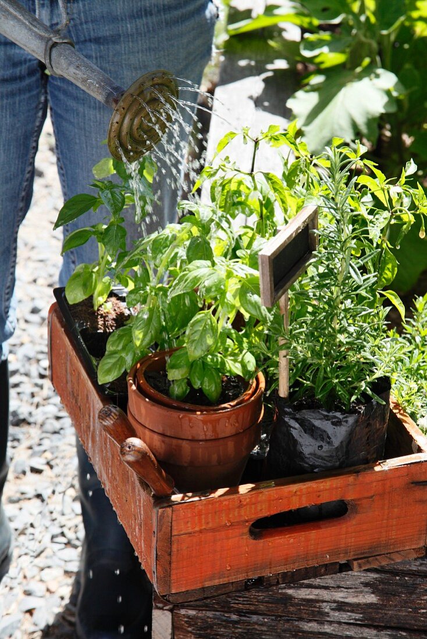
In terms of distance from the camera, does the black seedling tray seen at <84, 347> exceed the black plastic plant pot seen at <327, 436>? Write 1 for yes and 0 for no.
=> 1
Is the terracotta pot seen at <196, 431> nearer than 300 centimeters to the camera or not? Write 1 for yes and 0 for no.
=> 1
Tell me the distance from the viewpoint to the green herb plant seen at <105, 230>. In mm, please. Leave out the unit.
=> 1288
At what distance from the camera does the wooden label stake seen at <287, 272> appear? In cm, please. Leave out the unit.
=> 114.6
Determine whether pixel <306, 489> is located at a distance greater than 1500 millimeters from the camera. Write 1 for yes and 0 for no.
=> 0
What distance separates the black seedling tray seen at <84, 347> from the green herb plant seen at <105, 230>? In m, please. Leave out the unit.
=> 0.193
